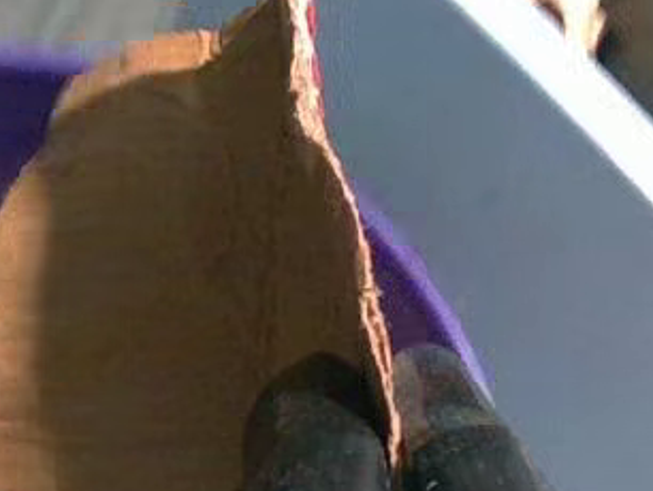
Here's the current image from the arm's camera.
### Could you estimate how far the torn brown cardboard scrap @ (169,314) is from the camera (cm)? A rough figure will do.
approx. 14 cm

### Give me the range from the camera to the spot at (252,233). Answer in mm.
approx. 140 mm

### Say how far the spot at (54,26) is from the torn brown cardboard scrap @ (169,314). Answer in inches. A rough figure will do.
approx. 15 in

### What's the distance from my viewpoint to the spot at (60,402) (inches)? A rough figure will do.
approx. 5 in

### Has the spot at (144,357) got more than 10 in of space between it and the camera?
no

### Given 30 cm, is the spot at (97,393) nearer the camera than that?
yes

